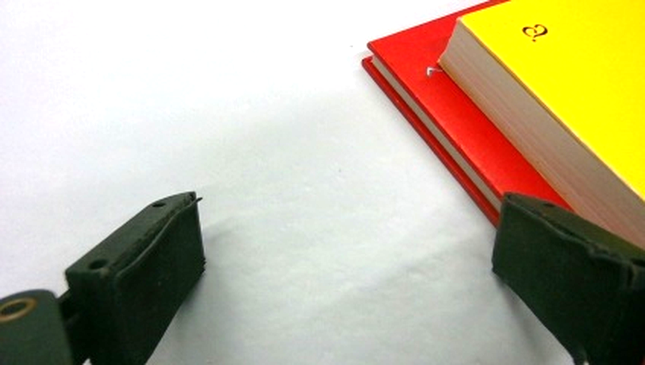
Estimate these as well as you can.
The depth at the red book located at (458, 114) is 4.3 inches.
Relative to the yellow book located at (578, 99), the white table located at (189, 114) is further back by 1.2 inches.
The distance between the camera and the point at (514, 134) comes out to 4.0 inches.
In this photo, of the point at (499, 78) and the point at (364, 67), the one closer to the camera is the point at (499, 78).
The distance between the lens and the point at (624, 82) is 3.7 inches.
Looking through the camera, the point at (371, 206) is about 4.2 inches away.
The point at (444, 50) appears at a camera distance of 4.5 inches.
